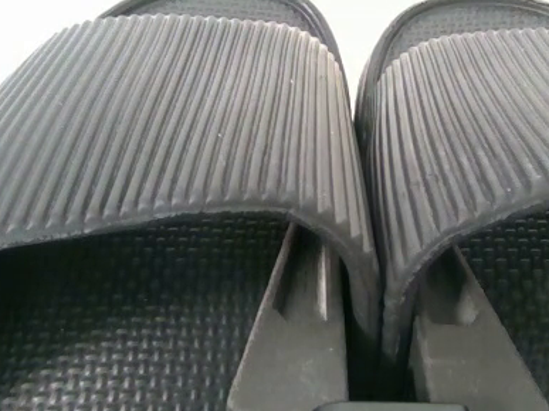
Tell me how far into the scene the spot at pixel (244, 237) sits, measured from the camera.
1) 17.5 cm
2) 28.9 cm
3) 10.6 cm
3)
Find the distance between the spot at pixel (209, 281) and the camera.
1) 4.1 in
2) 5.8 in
1)
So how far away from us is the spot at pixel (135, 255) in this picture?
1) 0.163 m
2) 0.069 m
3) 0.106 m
3)
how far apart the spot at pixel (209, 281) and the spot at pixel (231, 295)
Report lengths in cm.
0.6 cm
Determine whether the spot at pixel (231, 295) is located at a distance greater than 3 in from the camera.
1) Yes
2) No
1)
